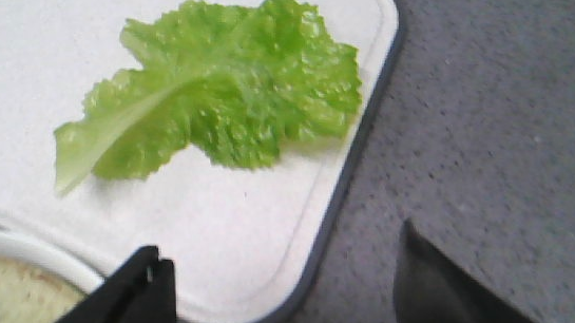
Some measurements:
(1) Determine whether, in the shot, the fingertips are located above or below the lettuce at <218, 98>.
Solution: below
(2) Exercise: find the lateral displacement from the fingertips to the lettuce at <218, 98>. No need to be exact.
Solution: 3 cm left
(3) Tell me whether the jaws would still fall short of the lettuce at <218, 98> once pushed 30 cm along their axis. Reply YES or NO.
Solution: NO
